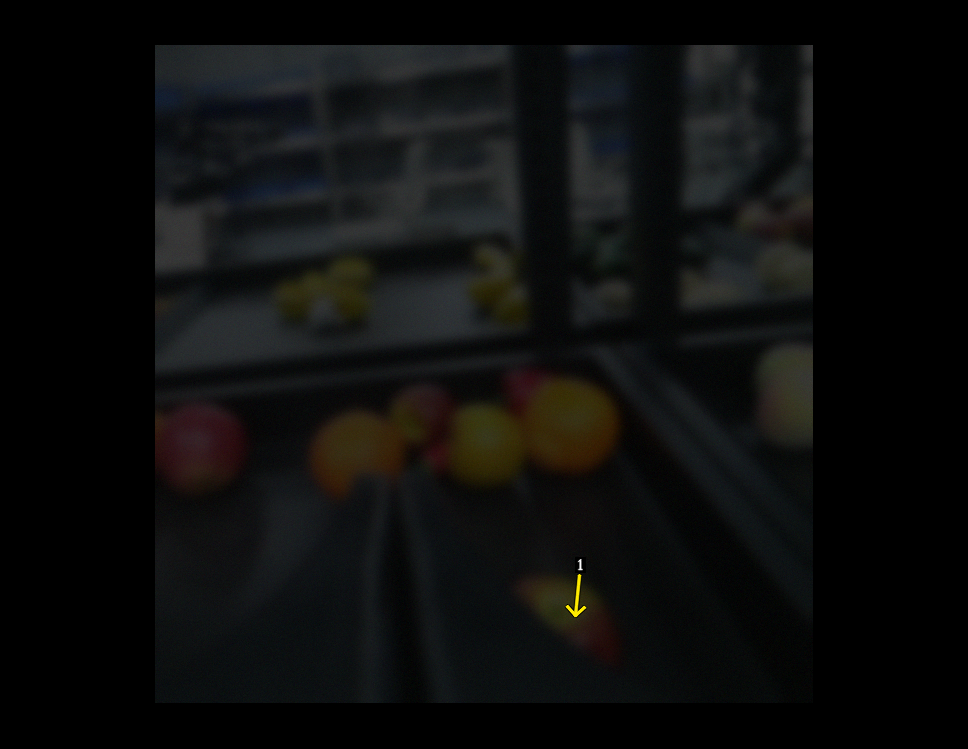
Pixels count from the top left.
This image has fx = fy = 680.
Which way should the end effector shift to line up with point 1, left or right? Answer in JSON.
{"estimate": "right"}
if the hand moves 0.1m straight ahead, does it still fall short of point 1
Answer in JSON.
{"estimate": true}
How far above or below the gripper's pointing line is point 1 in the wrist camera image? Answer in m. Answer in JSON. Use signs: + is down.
{"down_m": 0.212}
